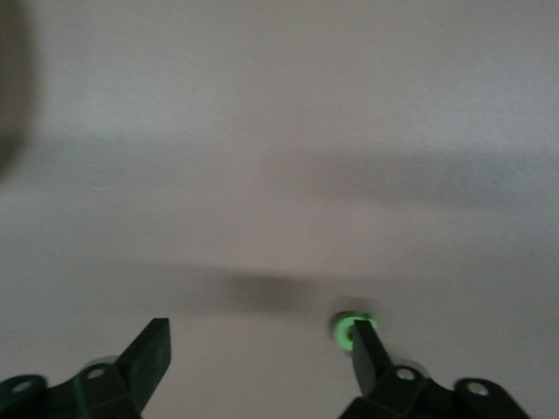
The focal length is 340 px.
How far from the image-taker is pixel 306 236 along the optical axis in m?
0.210

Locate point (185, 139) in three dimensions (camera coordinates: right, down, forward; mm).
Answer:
(-57, -44, 200)

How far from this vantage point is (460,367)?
22.4cm

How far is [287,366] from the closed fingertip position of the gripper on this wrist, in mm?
77

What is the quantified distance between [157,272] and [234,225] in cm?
6.0

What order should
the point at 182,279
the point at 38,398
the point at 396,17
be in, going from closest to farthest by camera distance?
the point at 38,398 → the point at 396,17 → the point at 182,279

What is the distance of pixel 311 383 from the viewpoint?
0.753ft

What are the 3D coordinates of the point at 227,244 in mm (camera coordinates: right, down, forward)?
(-34, 20, 212)

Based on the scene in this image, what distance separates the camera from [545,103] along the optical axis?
0.625 ft

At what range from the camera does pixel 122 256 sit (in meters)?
0.215

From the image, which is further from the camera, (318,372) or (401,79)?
(318,372)

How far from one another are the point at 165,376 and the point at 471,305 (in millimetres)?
209

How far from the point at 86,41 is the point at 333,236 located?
0.182m

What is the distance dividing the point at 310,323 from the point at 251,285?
46 mm

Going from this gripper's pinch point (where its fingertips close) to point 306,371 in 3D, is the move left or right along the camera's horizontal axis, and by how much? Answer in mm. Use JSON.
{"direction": "right", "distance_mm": 26}

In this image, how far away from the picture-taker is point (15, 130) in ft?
0.659

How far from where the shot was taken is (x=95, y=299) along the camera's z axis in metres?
0.222

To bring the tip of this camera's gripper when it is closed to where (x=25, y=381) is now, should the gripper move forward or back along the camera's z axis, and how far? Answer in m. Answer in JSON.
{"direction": "back", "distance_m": 0.065}

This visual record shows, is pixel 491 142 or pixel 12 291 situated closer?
pixel 491 142

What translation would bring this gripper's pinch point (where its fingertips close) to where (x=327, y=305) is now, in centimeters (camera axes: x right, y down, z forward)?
(3.9, -0.2, 5.4)

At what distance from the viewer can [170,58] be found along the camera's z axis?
19.1cm

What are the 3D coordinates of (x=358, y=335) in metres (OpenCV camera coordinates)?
(0.031, 0.050, 0.138)

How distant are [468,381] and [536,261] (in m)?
0.149

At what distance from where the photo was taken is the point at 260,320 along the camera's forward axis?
22.2cm

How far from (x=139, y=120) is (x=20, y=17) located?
0.083 metres

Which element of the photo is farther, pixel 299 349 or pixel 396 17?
pixel 299 349

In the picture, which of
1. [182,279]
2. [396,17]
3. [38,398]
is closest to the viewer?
[38,398]
